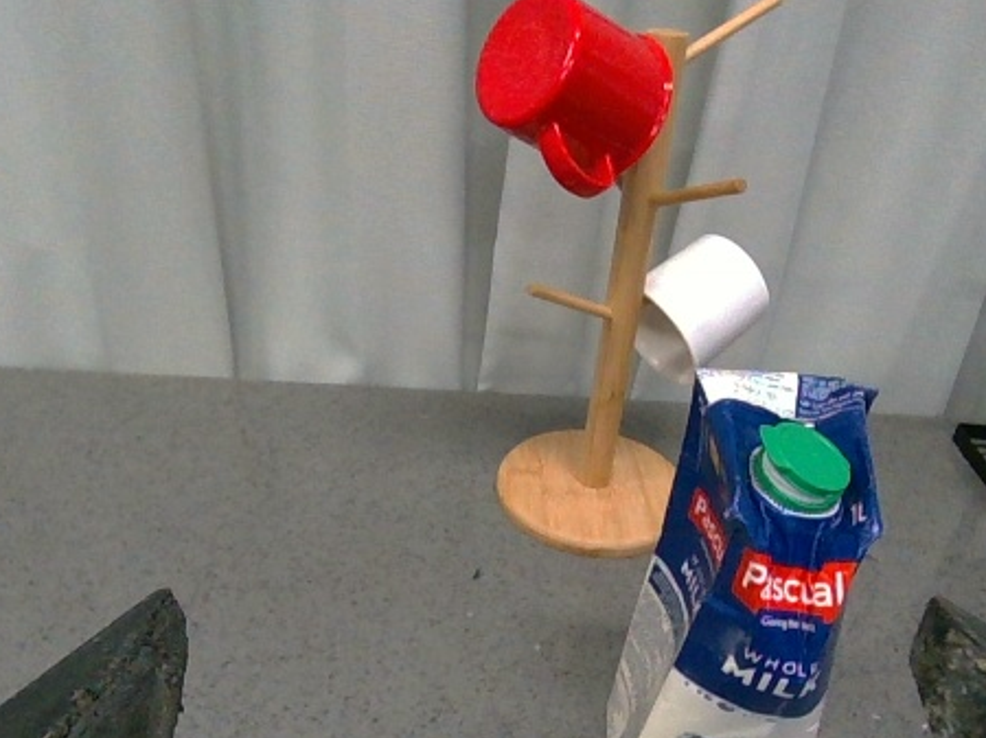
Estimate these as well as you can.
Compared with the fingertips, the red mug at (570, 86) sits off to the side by 3.9 cm to the right.
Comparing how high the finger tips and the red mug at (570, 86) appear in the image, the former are lower.
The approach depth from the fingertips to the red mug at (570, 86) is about 34.0 cm.
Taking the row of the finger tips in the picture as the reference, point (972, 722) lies below it.
